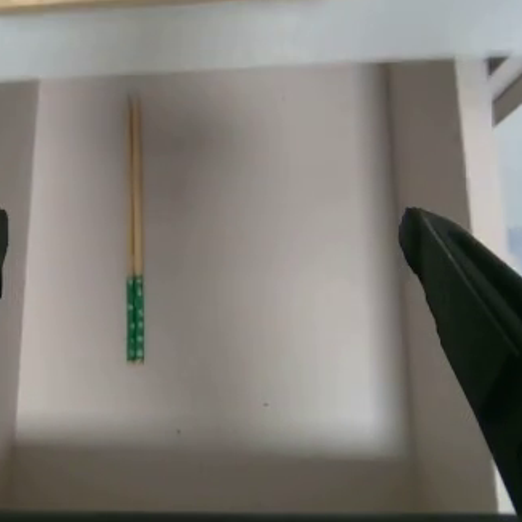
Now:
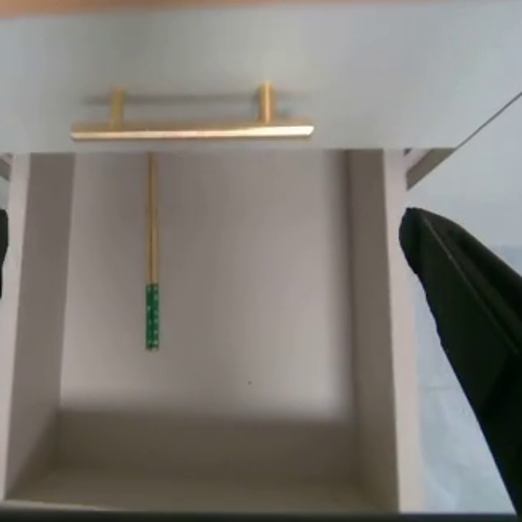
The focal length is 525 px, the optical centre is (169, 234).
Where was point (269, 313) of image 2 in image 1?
[291, 311]
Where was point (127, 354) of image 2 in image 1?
[102, 370]
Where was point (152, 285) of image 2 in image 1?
[135, 277]
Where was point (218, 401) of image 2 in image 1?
[224, 430]
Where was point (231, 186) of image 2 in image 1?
[236, 145]
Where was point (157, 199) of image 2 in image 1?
[140, 164]
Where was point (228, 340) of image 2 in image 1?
[235, 348]
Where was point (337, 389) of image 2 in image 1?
[385, 414]
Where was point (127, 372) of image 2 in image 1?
[102, 392]
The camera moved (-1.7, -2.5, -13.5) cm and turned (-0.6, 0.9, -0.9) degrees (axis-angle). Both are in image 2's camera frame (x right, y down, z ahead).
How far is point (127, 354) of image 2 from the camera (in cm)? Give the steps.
Match in image 1: (102, 370)
Lens distortion: small
Without the rotation = (102, 370) rotated by (0.6, -0.9, 0.9) degrees = (92, 363)
Parallax in x = 92 - 127 = -35 px
Pixels from centre = 92 - 169 = -77 px
Depth = (focal length * move right - pixels from centre * move ahead) / parallax = (525 * (-1.7) - (-77) * (-13.5)) / (-35) = (-892.5 - 1039.5) / (-35) = -1932 / (-35) = 55.2 cm
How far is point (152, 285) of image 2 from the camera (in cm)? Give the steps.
Match in image 1: (135, 277)
Lens distortion: small
Without the rotation = (135, 277) rotated by (0.6, -0.9, 0.9) degrees = (126, 271)
Parallax in x = 126 - 152 = -26 px
Pixels from centre = 126 - 169 = -43 px
Depth = (focal length * move right - pixels from centre * move ahead) / parallax = (525 * (-1.7) - (-43) * (-13.5)) / (-26) = (-892.5 - 580.5) / (-26) = -1473 / (-26) = 56.7 cm
